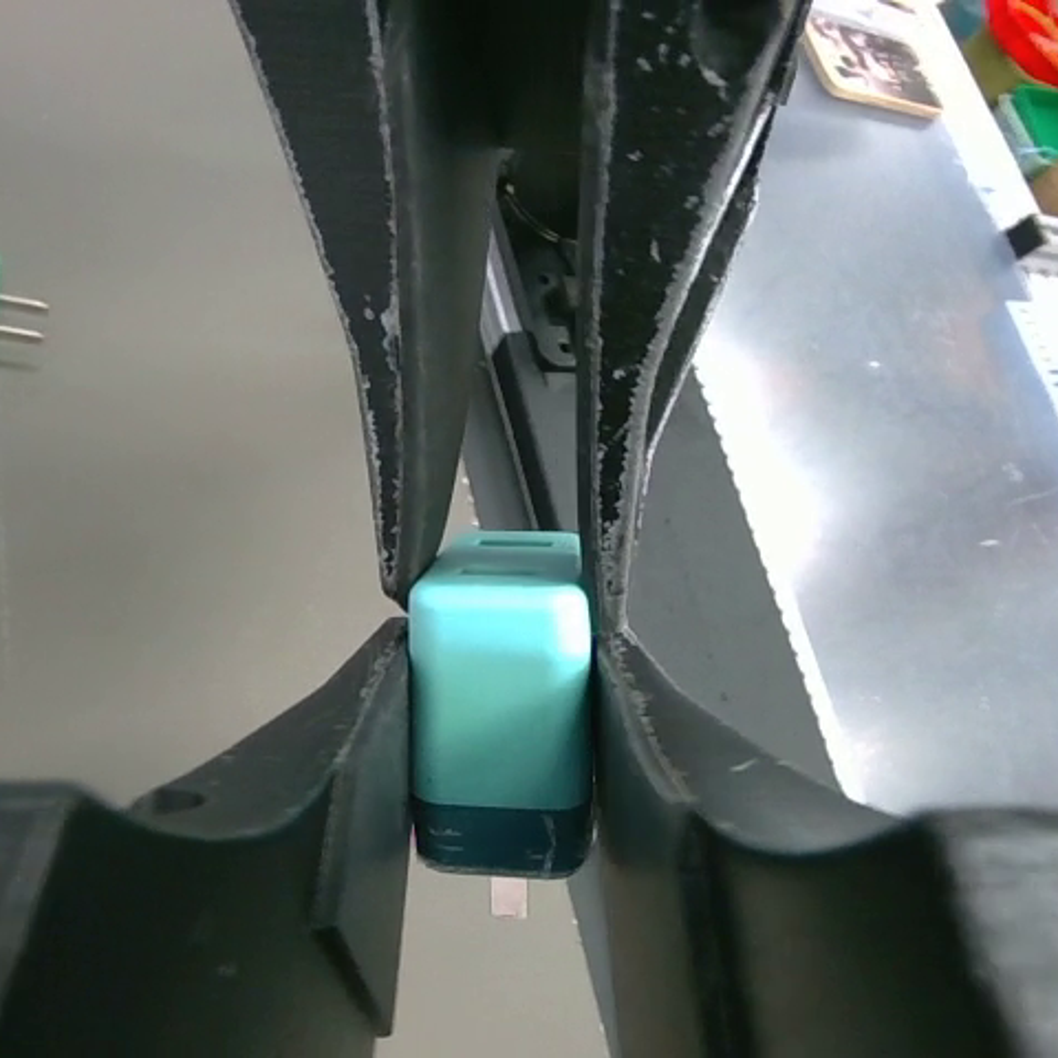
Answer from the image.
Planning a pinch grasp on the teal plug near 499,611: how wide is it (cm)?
2.4 cm
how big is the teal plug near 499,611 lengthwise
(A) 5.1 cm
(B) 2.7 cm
A
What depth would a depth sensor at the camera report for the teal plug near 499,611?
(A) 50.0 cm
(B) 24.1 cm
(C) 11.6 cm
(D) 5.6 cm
C
